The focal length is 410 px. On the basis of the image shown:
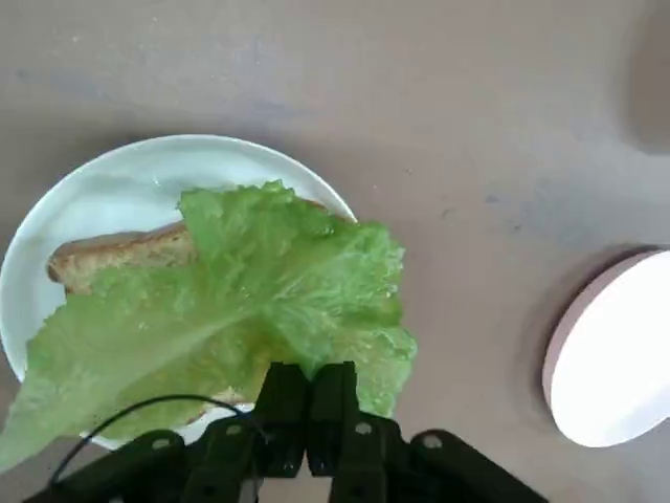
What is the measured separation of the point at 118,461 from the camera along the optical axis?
0.091 meters

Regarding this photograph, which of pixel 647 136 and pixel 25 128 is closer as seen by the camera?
pixel 25 128

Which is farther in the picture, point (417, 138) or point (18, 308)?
point (417, 138)

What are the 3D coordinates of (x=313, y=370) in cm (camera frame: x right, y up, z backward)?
(-0.8, -3.8, -13.4)

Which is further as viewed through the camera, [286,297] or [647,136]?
[647,136]

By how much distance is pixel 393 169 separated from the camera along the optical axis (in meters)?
0.236

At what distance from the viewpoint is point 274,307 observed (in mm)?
140

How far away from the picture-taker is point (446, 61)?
225 millimetres

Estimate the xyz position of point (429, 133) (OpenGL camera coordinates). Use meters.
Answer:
(0.053, 0.071, -0.236)

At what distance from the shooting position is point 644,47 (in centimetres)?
25.9

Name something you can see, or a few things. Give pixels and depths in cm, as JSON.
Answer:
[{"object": "green lettuce leaf", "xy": [242, 304], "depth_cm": 14.2}, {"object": "small white plate", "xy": [93, 189], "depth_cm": 18.3}]

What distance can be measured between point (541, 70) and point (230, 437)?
261 mm

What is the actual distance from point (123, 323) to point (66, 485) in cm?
6.8

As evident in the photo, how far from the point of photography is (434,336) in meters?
0.285

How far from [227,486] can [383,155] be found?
0.626 ft

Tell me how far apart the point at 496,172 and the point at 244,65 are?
0.164 metres

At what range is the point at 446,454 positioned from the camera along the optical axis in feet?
0.306

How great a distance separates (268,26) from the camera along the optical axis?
195mm
